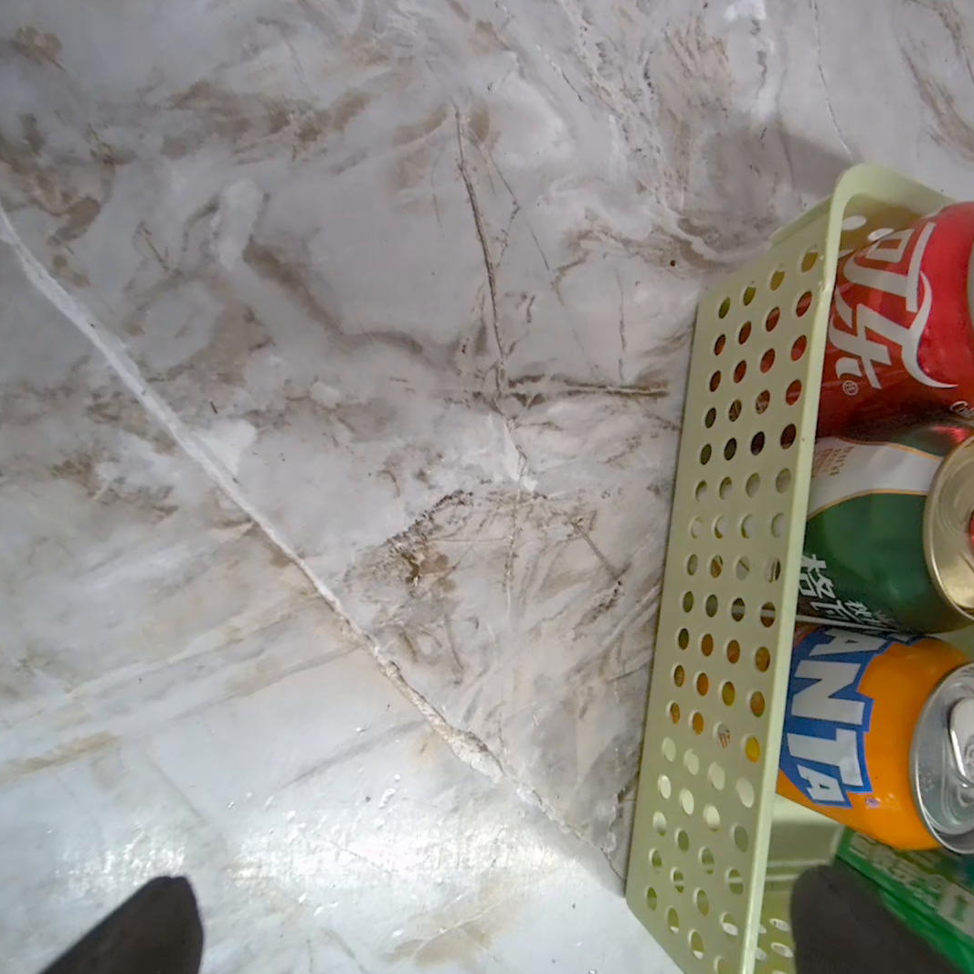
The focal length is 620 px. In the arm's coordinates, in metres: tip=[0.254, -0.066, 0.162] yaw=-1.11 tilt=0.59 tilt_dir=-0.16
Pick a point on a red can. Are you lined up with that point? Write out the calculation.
Red can: at (957, 297)
Where the gripper would land: (351, 695)
Gap right in the image ≈ 0.159 m
Gap up in the image ≈ 0.122 m
Image right, in the arm's axes = (cos(yaw), sin(yaw)) = (cos(-1.11), sin(-1.11)) = (0.445, -0.896)
Image up, in the arm's axes = (-sin(yaw), cos(yaw)) = (0.896, 0.445)
Move = gap right × image right + gap up × image up = 0.159 × (0.445, -0.896) + 0.122 × (0.896, 0.445) = (0.180, -0.088) m
Target = tip + move = (0.254, -0.066) + (0.180, -0.088) = (0.434, -0.154) m
Distance to move = √(0.180² + (-0.088)²) = 0.200 m
Lined up (within 0.02 m)? 0.200 ≥ 0.02, so no
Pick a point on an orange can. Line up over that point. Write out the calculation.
Orange can: at (908, 731)
Where the gripper would land: (351, 695)
Gap right in the image ≈ 0.143 m
Gap up in the image ≈ 0.003 m
Image right, in the arm's axes = (cos(yaw), sin(yaw)) = (cos(-1.11), sin(-1.11)) = (0.445, -0.896)
Image up, in the arm's axes = (-sin(yaw), cos(yaw)) = (0.896, 0.445)
Move = gap right × image right + gap up × image up = 0.143 × (0.445, -0.896) + 0.003 × (0.896, 0.445) = (0.066, -0.127) m
Target = tip + move = (0.254, -0.066) + (0.066, -0.127) = (0.320, -0.193) m
Distance to move = √(0.066² + (-0.127)²) = 0.143 m
Lined up before moving (within 0.02 m)? 0.143 ≥ 0.02, so no
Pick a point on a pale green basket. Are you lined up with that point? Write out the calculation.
Pale green basket: at (725, 841)
Where the gripper would land: (351, 695)
Gap right in the image ≈ 0.121 m
Gap up in the image ≈ -0.044 m
Image right, in the arm's axes = (cos(yaw), sin(yaw)) = (cos(-1.11), sin(-1.11)) = (0.445, -0.896)
Image up, in the arm's axes = (-sin(yaw), cos(yaw)) = (0.896, 0.445)
Move = gap right × image right + gap up × image up = 0.121 × (0.445, -0.896) + (-0.044) × (0.896, 0.445) = (0.014, -0.128) m
Target = tip + move = (0.254, -0.066) + (0.014, -0.128) = (0.268, -0.194) m
Distance to move = √(0.014² + (-0.128)²) = 0.129 m
Lined up (within 0.02 m)? 0.129 ≥ 0.02, so no
